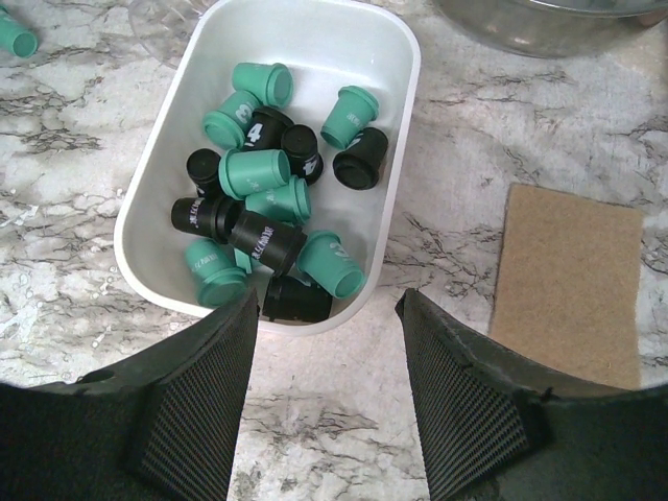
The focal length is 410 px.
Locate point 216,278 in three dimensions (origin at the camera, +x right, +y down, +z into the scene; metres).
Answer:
(-0.079, 0.016, 0.269)

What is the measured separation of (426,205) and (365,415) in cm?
16.3

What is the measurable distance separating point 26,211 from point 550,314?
410 mm

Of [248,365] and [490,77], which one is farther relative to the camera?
[490,77]

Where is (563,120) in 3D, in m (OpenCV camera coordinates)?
(0.193, -0.113, 0.346)

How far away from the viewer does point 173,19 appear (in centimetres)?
37.7

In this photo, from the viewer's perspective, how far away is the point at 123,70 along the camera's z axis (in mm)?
362

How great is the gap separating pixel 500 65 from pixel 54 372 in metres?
0.434

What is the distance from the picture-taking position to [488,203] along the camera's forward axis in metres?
0.324

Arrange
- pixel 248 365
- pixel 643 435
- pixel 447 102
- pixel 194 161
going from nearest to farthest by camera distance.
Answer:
pixel 643 435
pixel 248 365
pixel 194 161
pixel 447 102

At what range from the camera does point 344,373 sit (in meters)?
0.286

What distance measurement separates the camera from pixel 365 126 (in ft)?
1.103

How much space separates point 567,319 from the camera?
0.957 feet

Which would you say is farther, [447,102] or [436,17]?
[436,17]

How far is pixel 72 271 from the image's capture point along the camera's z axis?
308 mm

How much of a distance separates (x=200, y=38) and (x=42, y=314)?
229 mm

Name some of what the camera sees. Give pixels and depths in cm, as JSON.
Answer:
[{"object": "white storage basket", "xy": [403, 125], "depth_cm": 25.9}]

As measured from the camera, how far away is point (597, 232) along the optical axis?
0.313m
